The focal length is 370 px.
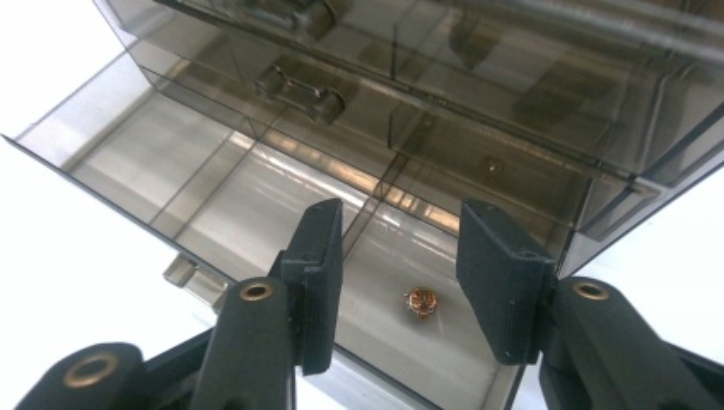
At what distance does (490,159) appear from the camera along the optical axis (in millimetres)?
120

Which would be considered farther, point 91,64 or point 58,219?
point 91,64

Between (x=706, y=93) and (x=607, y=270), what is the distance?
9.8cm

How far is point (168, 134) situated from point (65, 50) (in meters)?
0.112

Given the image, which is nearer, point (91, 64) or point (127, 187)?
point (127, 187)

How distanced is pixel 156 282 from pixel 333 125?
3.90 inches

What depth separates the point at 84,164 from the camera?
183mm

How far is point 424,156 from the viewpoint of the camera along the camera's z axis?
135 millimetres

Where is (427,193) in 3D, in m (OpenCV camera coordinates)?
(0.031, -0.006, 0.169)

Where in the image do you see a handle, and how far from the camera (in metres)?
(299, 89), 0.137 metres

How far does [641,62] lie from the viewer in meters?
0.073

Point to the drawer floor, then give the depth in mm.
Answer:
(214, 188), 175 mm

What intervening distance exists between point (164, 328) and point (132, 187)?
0.239 ft

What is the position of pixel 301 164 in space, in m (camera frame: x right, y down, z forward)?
(-0.029, -0.020, 0.180)

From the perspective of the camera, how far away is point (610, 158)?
0.095 m

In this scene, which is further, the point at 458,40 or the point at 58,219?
the point at 58,219

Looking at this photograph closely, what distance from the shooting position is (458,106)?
10.8cm

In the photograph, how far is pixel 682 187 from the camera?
0.294 feet

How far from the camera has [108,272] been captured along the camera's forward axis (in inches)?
6.20
